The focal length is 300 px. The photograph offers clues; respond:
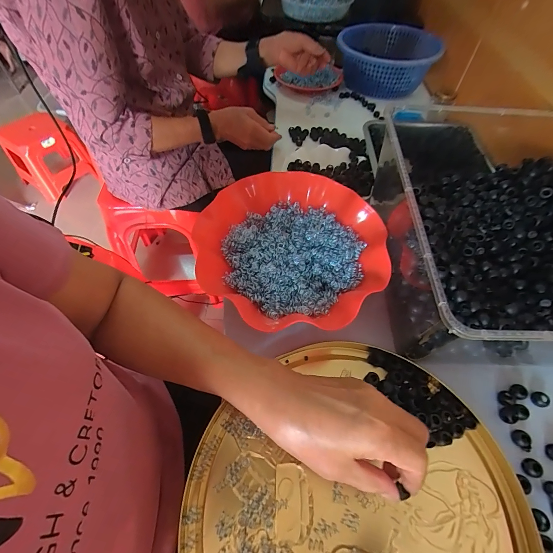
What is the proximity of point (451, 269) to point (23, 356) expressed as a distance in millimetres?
367

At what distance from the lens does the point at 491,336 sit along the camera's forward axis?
21.2 cm

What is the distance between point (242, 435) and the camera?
296 mm

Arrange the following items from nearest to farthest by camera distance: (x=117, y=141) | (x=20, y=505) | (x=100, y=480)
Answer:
(x=20, y=505) → (x=100, y=480) → (x=117, y=141)

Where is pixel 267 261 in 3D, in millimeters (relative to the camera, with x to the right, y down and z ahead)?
(-11, -18, 361)

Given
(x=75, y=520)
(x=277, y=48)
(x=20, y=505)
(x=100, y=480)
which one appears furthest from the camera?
(x=277, y=48)

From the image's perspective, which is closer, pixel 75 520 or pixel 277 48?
pixel 75 520

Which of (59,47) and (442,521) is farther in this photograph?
(59,47)

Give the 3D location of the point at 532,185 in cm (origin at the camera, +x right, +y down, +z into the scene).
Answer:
(32.0, -11.3, 37.3)

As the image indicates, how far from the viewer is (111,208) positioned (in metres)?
0.828

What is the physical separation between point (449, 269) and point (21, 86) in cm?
286.4

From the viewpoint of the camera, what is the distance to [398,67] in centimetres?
71.7

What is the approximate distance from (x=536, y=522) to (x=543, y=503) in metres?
0.023

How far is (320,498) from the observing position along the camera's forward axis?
0.271 meters

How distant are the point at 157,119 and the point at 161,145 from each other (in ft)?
0.169

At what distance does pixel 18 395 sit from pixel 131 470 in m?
0.132

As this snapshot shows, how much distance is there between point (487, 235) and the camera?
358mm

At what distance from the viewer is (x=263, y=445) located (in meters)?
0.293

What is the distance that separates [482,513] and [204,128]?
2.333 feet

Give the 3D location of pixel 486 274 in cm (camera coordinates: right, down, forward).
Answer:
(23.4, -0.2, 33.1)

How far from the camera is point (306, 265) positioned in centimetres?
37.0

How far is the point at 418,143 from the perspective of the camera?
0.676m
